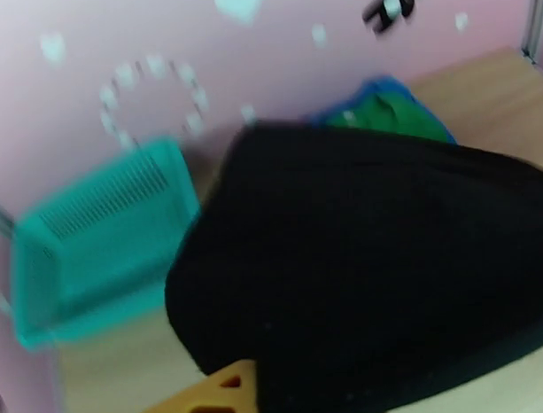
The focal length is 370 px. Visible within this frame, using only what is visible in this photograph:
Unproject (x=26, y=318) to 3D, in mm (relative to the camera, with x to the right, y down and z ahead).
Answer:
(-383, 181, 465)

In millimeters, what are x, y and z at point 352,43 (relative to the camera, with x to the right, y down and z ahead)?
(134, -263, 556)

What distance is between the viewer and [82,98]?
1.561ft

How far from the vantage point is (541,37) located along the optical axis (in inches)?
23.63

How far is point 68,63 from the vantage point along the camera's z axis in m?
0.424

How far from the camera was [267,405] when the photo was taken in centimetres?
6.9

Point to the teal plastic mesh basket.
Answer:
(104,243)

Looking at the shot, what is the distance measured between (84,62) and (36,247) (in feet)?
1.142

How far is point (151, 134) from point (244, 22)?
23.2 cm

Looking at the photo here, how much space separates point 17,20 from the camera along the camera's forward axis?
343mm

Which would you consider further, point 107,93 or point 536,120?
point 536,120

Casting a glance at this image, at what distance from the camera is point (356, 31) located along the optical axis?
539 millimetres

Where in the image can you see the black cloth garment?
(396,271)

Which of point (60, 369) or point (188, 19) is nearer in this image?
point (188, 19)

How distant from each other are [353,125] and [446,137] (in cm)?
14.8

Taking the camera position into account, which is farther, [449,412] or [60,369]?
[60,369]

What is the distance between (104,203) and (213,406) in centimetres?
60.8

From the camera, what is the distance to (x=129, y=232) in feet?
2.006

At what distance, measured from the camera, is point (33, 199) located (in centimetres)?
58.0
